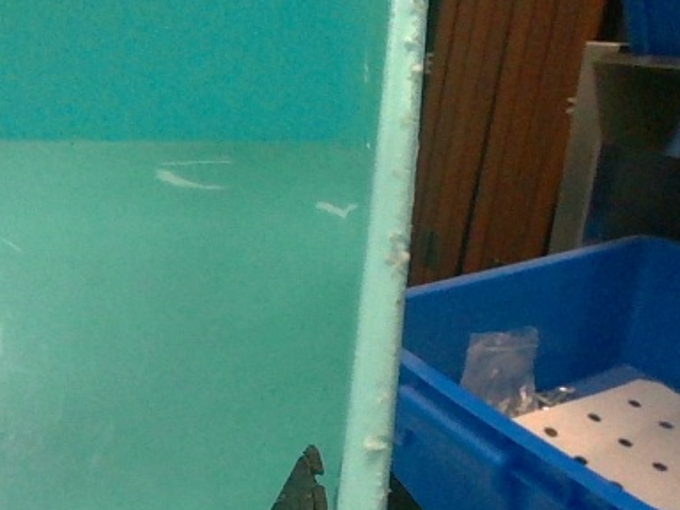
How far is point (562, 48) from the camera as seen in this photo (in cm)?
89.7

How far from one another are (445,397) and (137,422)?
0.340 metres

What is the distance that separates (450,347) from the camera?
71.0cm

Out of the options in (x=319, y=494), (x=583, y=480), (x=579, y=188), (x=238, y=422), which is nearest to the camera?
(x=319, y=494)

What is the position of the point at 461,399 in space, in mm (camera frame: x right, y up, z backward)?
(80, -97, -471)

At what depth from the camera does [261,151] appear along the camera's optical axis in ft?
0.640

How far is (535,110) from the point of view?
36.61 inches

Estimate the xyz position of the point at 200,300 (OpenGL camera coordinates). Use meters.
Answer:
(-0.035, -0.012, -0.177)

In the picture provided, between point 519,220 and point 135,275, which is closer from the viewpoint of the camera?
point 135,275

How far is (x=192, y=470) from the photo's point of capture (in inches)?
6.18

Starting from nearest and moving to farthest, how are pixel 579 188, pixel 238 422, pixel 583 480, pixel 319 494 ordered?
1. pixel 319 494
2. pixel 238 422
3. pixel 583 480
4. pixel 579 188

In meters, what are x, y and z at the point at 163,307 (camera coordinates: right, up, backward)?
(-0.045, -0.013, -0.177)

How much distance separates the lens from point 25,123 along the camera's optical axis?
19.7cm

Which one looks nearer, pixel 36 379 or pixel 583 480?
pixel 36 379

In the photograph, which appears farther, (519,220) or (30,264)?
(519,220)

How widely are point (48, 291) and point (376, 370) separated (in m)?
0.126

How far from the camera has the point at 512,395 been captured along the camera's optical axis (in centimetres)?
73.7

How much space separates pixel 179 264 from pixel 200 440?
0.047 m

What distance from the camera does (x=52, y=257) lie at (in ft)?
0.601

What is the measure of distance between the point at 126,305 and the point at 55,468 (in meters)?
0.044

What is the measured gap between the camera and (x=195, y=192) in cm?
19.0

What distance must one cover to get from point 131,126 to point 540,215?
2.648ft

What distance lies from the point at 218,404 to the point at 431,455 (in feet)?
1.172
